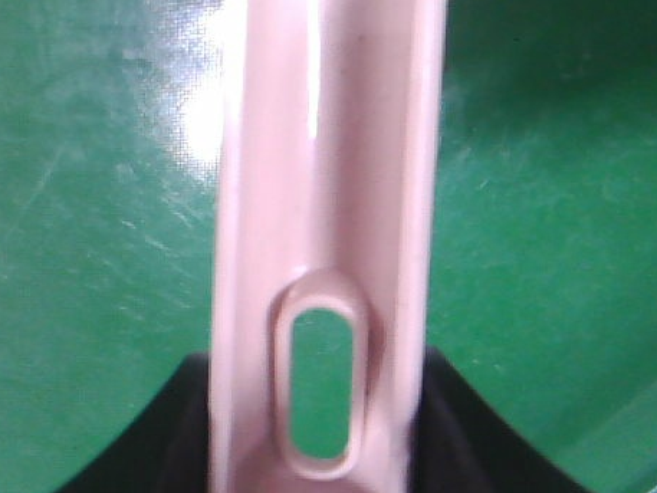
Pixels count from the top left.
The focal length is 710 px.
Taking 4 centimetres as the threshold, is the spot at pixel (237, 240) beyond it from the camera? Reply YES or NO. YES
Please tell me the depth of the spot at pixel (456, 279) as seen from the camera. (in cm) about 22.0 centimetres
Guess how far the spot at pixel (398, 446) is from the lens. (in cm) about 8.7 centimetres
Which of the spot at pixel (548, 288) and the spot at pixel (409, 279) is the camera farther from? the spot at pixel (548, 288)
From where the camera sits, does the spot at pixel (398, 164) lie nearer than the spot at pixel (501, 166)? Reply YES or NO. YES
Length of the straight line joining the spot at pixel (237, 240) and the spot at pixel (501, 166)? (in cm) about 11.8 centimetres
Next, the distance between the spot at pixel (398, 164) and the spot at pixel (398, 446). (in cm) about 4.0 centimetres
